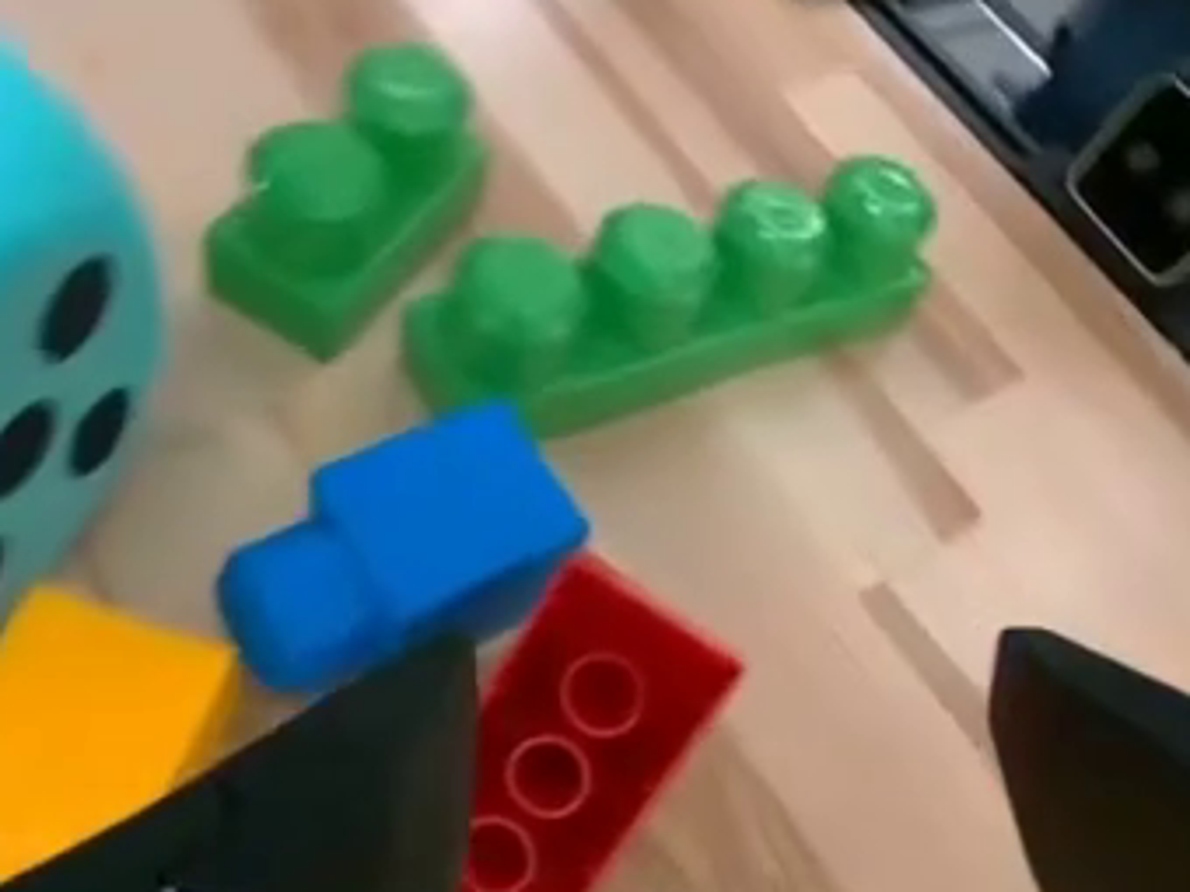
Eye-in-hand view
Measure the green brick seen at [358, 197] for me, longest side. Reply in plain English.
Answer:
The longest visible dimension of the green brick seen at [358, 197] is 6.7 cm.
Tell me the distance from the camera to the yellow brick seen at [89, 718]. Reply in plain English.
Answer:
The camera depth at the yellow brick seen at [89, 718] is 15.8 cm.
